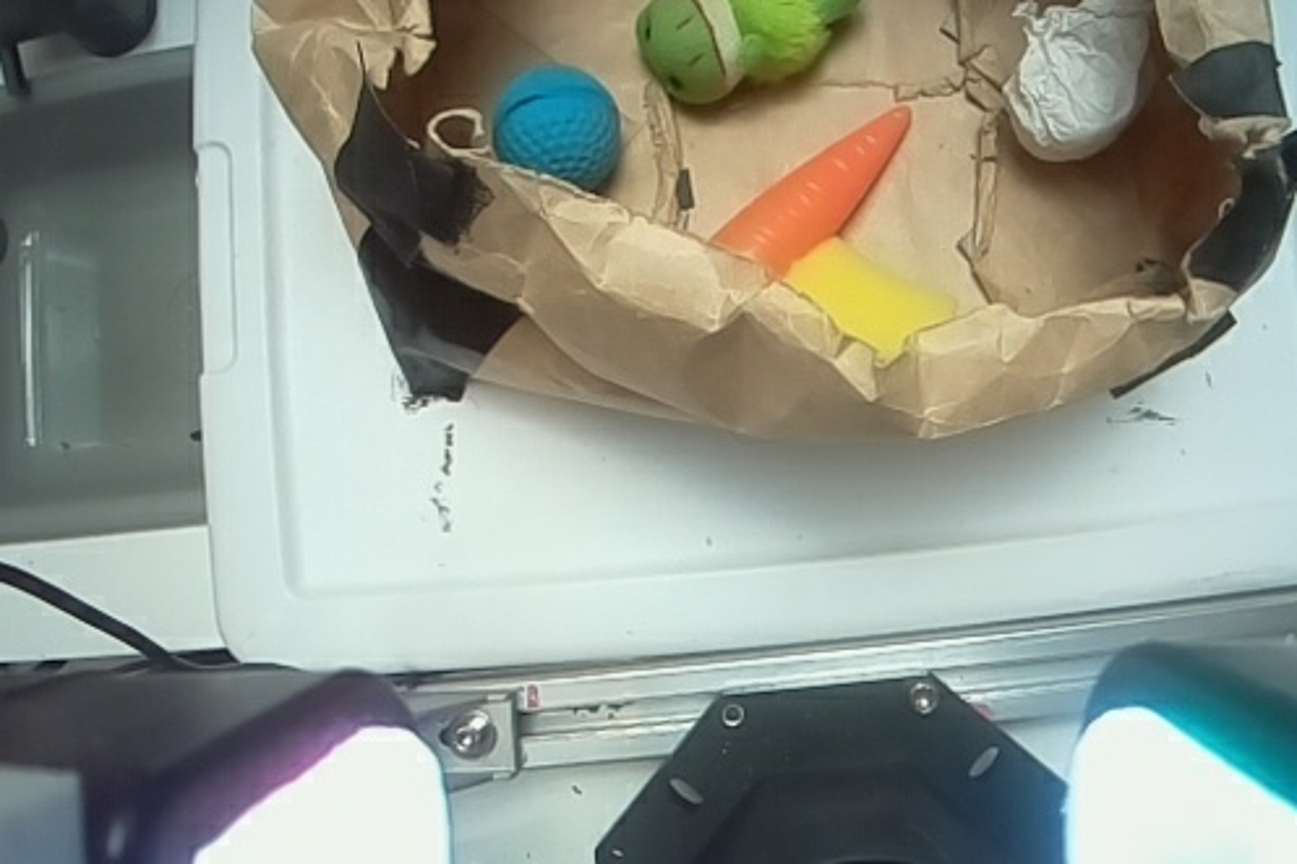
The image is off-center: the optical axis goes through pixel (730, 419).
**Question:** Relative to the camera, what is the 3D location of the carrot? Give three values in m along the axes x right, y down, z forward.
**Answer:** (0.029, -0.078, 0.291)

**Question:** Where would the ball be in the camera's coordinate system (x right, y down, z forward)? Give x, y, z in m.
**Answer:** (-0.053, -0.094, 0.270)

